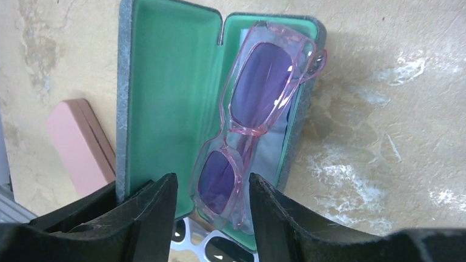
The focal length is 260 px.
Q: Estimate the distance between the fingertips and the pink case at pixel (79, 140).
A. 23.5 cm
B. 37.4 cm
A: A
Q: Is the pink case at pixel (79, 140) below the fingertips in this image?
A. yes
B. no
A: B
